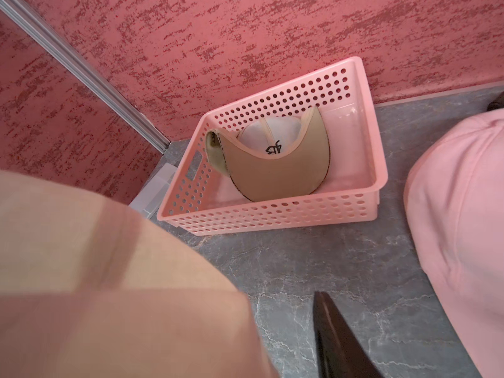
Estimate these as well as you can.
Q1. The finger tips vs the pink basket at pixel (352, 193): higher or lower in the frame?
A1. Lower.

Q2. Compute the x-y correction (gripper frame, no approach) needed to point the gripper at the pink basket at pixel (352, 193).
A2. 7.7 cm to the right; 2.0 cm down.

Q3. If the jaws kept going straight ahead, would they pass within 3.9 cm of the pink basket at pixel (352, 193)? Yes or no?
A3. No.

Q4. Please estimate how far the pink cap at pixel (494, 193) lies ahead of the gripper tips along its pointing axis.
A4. 7.8 cm.

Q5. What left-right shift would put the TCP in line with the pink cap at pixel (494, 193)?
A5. 16.1 cm to the right.

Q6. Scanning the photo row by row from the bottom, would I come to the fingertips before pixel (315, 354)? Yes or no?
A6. No.

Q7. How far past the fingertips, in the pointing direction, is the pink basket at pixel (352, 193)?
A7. 13.5 cm.

